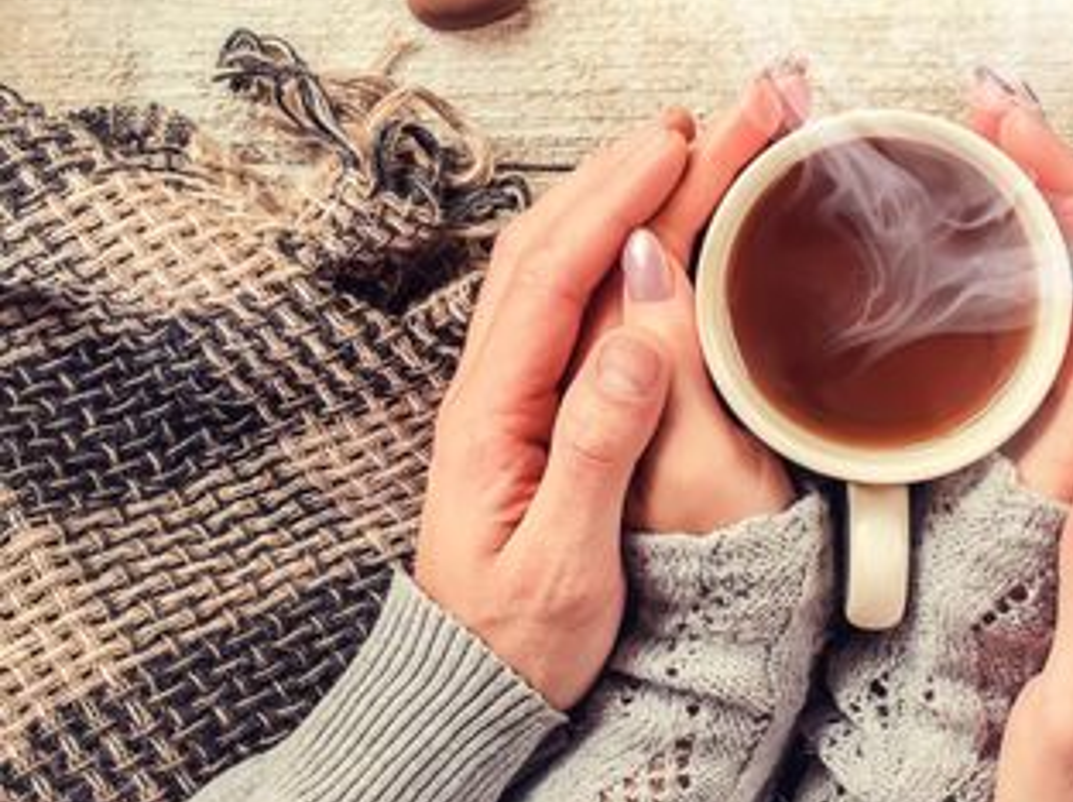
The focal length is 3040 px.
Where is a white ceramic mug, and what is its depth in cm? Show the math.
Location: (889, 460)
Edges: (875, 625), (896, 111)
Size in the image = √((896 - 875)² + (625 - 111)²) = 514 px
True size ≈ 11.6 cm
Depth = focal length · true size / size in the image = 3040 · 11.6 / 514 = 68.6 cm
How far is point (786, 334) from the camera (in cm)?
71.2
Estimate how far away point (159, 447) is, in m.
0.733
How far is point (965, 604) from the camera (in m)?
0.703
